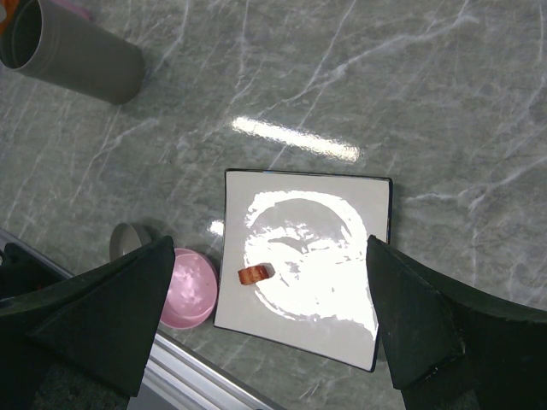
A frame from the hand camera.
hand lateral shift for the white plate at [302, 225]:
right 3 cm
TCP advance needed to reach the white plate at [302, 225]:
16 cm
